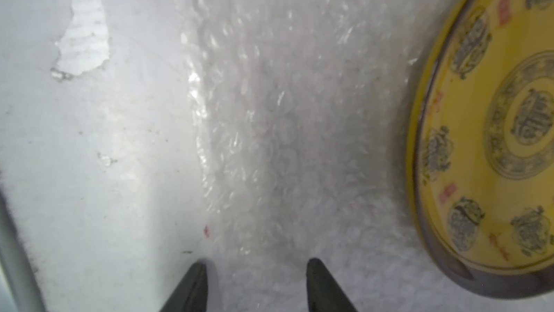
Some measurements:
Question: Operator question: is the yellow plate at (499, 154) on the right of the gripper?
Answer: Yes.

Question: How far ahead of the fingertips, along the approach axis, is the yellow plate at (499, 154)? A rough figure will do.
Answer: Something like 3 centimeters.

